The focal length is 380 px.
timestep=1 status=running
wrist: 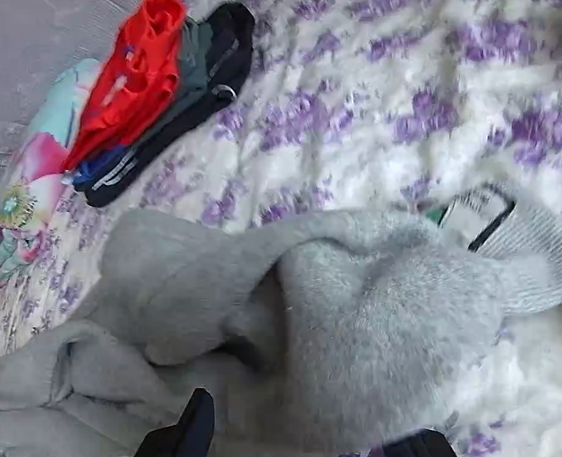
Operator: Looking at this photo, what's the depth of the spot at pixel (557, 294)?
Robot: 4.4 inches
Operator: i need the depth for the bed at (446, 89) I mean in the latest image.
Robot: 8.1 inches
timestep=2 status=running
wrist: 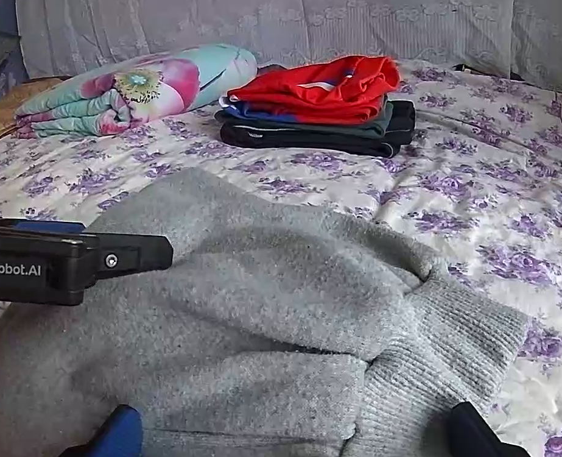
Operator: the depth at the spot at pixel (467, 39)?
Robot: 25.3 inches
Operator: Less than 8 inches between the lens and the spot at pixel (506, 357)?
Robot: yes
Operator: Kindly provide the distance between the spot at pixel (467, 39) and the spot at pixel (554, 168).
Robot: 13.1 inches
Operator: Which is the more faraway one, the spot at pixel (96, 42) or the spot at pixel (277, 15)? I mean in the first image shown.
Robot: the spot at pixel (96, 42)
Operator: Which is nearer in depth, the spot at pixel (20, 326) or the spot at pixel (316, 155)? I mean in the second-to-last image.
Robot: the spot at pixel (316, 155)
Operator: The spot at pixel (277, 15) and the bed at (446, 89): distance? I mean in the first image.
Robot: 11.2 inches
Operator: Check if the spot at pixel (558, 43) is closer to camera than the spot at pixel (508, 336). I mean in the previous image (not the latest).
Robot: no
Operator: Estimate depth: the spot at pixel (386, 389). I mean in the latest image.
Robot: 3.9 inches
